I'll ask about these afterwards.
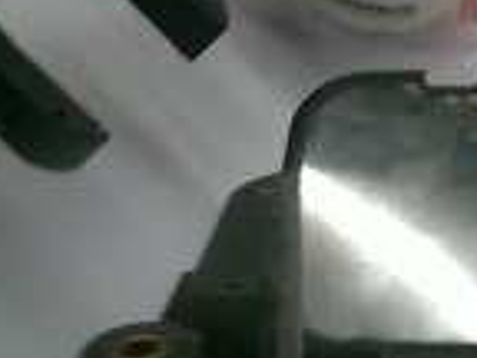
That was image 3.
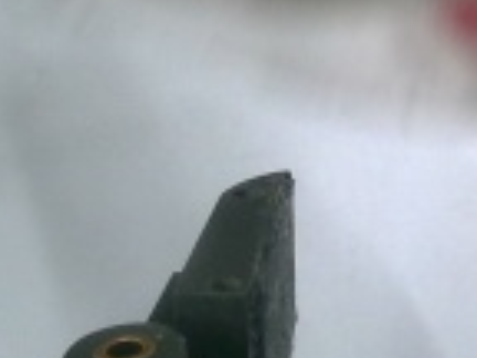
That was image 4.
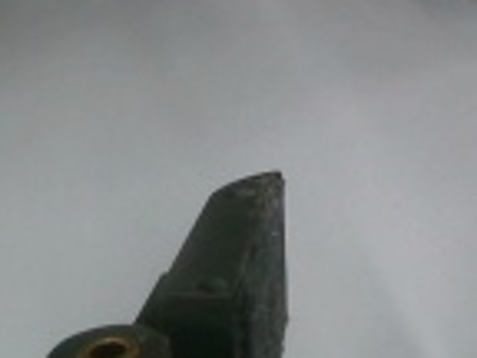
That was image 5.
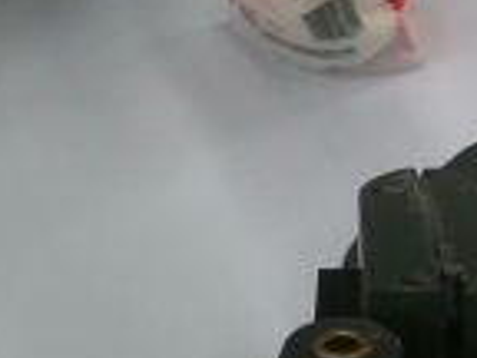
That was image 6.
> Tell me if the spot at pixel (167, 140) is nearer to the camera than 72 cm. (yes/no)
yes
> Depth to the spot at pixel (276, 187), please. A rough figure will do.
Somewhere near 33 cm.
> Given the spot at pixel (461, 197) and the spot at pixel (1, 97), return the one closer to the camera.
Closer: the spot at pixel (461, 197)
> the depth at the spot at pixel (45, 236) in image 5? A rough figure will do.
27 cm.
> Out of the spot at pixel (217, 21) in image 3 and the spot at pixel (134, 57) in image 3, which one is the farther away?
That would be the spot at pixel (134, 57) in image 3.
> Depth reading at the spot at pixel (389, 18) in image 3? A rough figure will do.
Somewhere near 27 cm.
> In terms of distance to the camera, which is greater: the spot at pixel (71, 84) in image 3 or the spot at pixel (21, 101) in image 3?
The farther one is the spot at pixel (71, 84) in image 3.
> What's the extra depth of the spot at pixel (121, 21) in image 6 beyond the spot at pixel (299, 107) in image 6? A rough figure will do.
By about 8 cm.
